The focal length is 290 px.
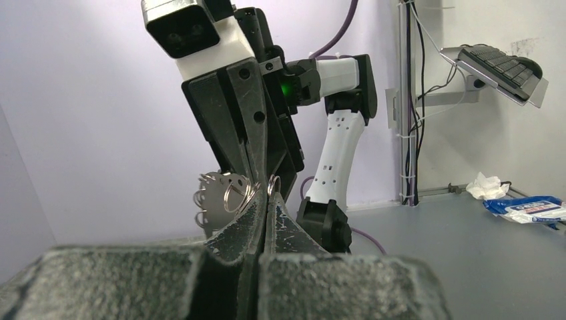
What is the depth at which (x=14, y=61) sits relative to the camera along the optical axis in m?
0.696

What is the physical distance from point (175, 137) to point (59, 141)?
1.010 feet

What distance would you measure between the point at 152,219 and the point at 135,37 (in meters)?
0.480

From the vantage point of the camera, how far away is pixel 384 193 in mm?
799

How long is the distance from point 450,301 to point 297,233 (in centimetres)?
47.4

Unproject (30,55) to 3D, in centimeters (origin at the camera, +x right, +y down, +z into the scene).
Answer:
(-61.3, -25.8, 69.3)

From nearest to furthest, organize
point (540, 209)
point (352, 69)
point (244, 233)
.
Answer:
point (244, 233), point (352, 69), point (540, 209)

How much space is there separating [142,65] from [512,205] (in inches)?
37.00

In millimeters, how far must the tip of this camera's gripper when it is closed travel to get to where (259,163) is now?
46

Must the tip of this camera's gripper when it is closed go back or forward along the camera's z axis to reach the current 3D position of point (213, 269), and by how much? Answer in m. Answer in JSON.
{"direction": "back", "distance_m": 0.109}

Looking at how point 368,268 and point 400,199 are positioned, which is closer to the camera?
point 368,268

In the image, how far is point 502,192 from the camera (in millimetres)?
720

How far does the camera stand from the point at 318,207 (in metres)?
0.477

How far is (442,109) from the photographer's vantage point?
731mm

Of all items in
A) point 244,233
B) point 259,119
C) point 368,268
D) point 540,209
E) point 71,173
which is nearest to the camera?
point 368,268

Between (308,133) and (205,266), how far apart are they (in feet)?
2.356

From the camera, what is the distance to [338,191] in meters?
0.488

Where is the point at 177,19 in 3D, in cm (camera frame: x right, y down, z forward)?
(-6.9, -9.5, 19.0)

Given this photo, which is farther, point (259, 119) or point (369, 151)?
point (369, 151)

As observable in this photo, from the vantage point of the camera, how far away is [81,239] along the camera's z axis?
828 mm

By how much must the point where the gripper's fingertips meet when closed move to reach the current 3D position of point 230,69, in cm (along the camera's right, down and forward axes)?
(-3.0, -8.2, 5.1)

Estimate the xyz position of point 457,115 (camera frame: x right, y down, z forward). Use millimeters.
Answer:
(525, -138, 856)

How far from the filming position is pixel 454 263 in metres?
0.519

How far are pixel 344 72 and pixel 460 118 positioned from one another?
57.4 cm

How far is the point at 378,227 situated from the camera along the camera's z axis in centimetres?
67.8

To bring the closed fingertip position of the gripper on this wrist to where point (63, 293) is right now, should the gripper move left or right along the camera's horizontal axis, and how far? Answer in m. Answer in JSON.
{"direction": "left", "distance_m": 0.017}
